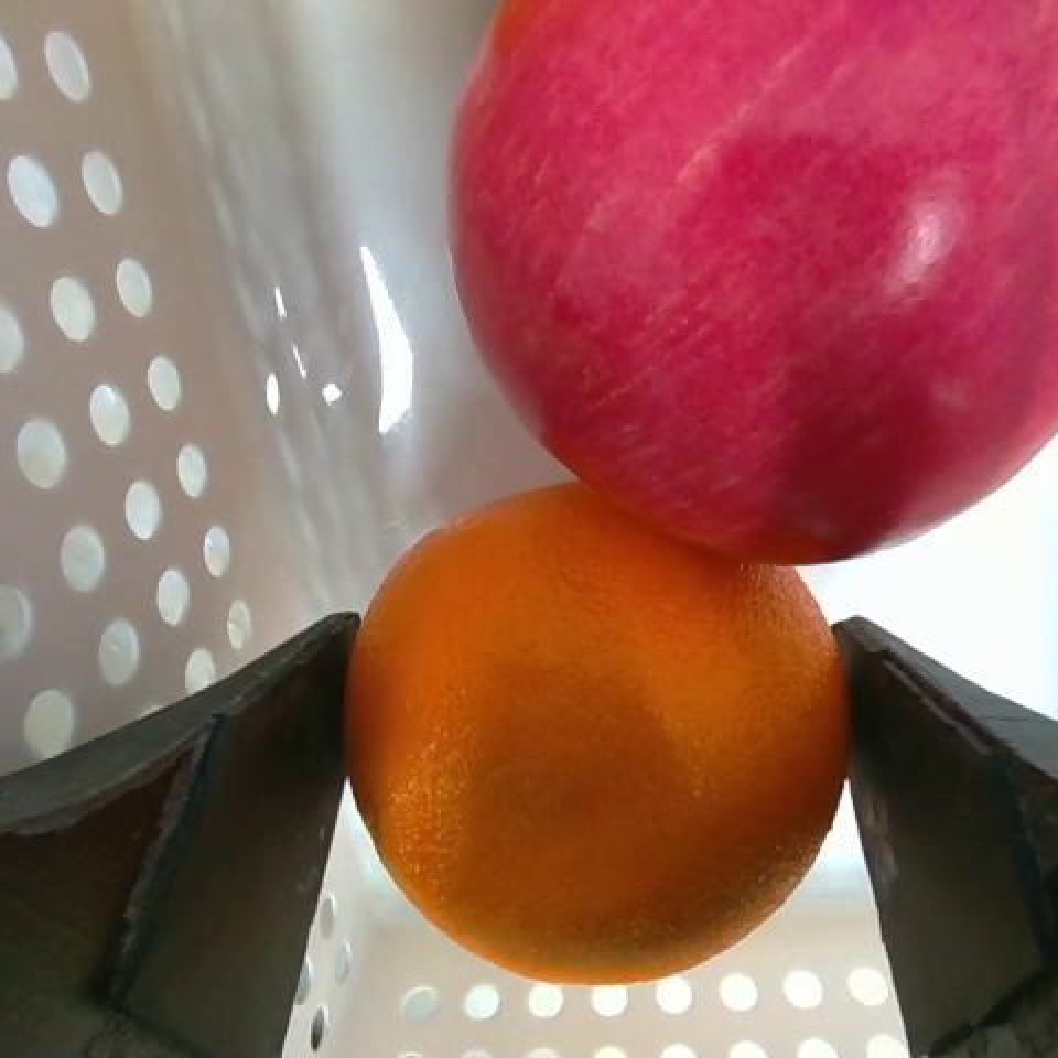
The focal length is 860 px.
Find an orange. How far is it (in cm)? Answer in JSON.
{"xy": [598, 792], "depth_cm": 11.0}
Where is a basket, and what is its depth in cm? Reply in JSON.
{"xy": [31, 441], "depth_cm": 10.2}
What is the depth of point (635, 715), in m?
0.11
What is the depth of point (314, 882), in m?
0.12
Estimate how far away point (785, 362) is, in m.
0.09
